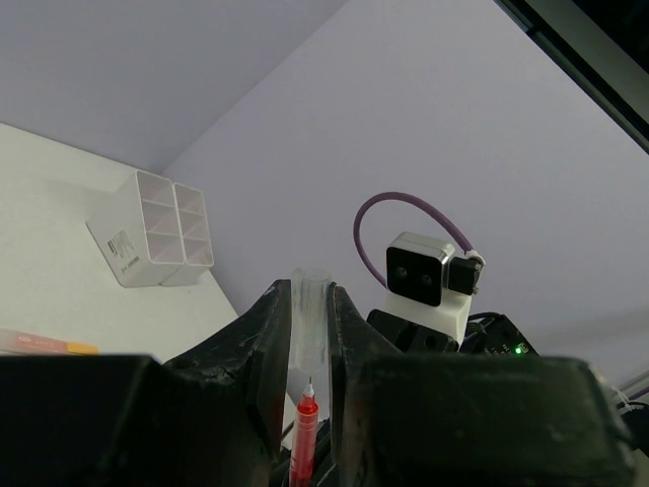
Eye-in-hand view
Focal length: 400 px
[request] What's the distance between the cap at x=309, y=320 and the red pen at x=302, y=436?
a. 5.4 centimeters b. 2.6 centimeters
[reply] a
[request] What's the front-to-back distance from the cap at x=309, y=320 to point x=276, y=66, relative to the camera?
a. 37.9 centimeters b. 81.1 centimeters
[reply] b
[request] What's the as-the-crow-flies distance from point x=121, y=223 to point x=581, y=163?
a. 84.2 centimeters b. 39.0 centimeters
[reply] a
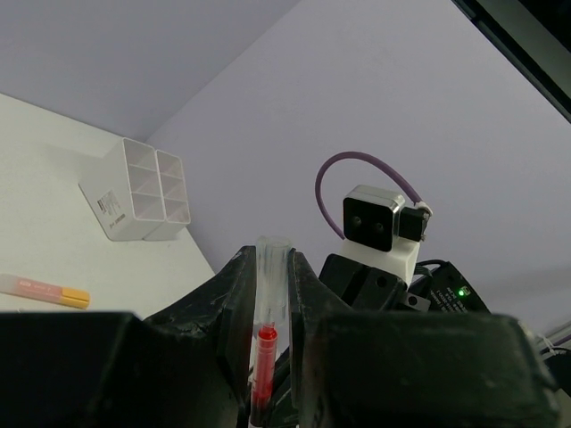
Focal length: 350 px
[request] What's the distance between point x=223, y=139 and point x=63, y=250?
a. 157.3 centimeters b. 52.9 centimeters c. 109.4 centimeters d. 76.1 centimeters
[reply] b
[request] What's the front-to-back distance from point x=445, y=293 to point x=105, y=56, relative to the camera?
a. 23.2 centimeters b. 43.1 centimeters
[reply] b
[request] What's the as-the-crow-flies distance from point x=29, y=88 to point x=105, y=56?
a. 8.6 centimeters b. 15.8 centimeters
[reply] b
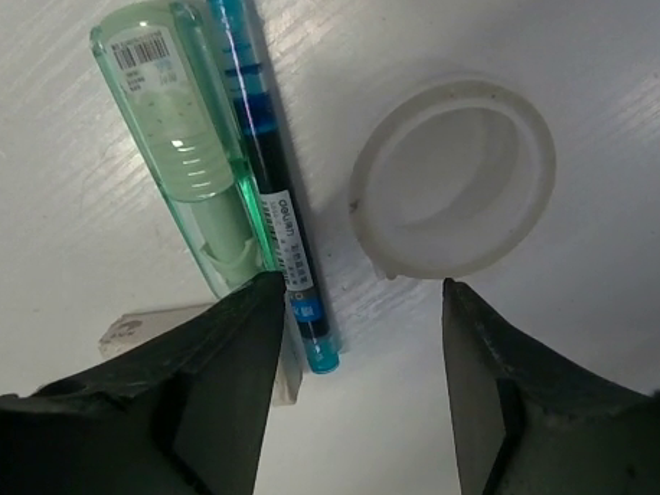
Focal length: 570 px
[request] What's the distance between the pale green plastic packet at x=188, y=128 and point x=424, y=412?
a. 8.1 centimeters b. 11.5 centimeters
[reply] b
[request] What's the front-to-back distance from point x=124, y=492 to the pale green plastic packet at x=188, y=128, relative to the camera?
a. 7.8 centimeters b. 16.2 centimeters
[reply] a
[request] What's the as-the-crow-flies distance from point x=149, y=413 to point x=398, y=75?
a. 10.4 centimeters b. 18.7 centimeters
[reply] a
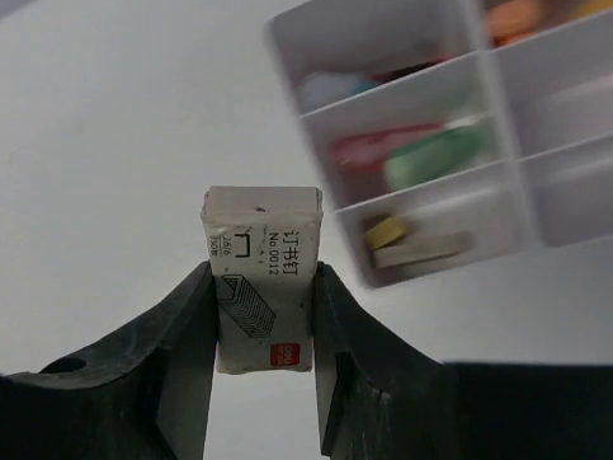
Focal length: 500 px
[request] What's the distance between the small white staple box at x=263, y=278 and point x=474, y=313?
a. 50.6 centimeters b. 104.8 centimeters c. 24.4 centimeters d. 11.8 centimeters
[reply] c
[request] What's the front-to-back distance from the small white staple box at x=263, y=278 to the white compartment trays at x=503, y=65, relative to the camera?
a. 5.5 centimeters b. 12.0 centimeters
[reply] b
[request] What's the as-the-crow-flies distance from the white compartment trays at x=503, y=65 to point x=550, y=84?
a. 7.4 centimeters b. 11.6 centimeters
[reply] a
